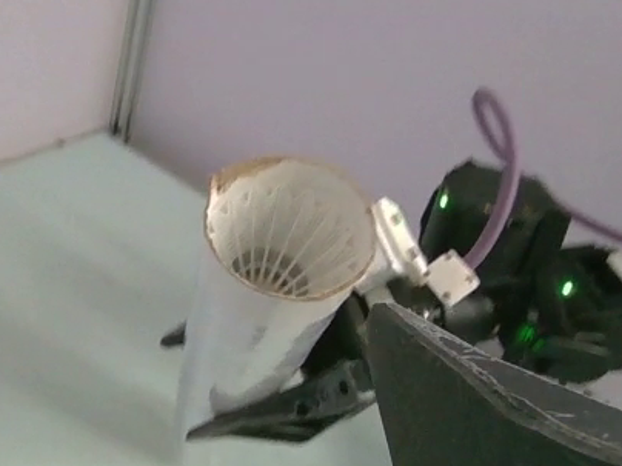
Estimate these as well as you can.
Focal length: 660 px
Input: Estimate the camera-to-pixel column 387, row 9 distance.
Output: 33.1 inches.
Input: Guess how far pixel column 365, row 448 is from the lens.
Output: I'd say 27.7 inches.
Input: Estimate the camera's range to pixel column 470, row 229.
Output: Depth: 15.4 inches.
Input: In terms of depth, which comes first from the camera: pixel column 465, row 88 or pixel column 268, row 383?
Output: Pretty sure it's pixel column 268, row 383.
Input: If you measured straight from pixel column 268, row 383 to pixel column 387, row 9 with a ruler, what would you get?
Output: Straight line: 24.1 inches.
